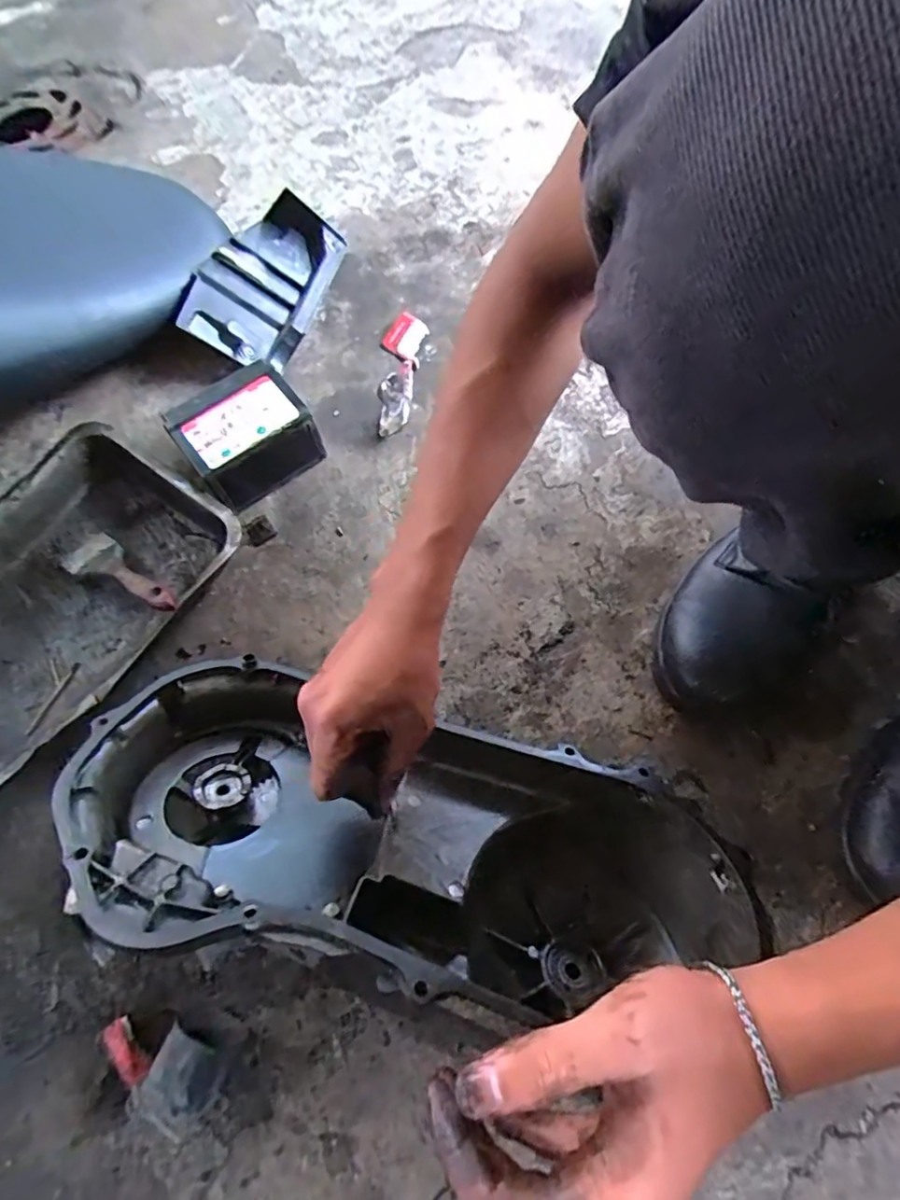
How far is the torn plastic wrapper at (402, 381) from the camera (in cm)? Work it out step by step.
Opposite edges: (411, 313), (381, 439)
Actual size ≈ 13.4 cm
Size in the image = √((411 − 381)² + (439 − 313)²) = 130 px
Focal length ≈ 580 px
Distance from the camera = focal length × actual size / size in the image = 580 × 13.4 / 130 = 59.8 cm
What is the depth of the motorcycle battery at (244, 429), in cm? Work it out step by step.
Opposite edges: (194, 469), (302, 401)
Actual size ≈ 11.9 cm
Size in the image = √((302 − 194)² + (469 − 401)²) = 128 px
Distance from the camera = focal length × actual size / size in the image = 580 × 11.9 / 128 = 53.9 cm
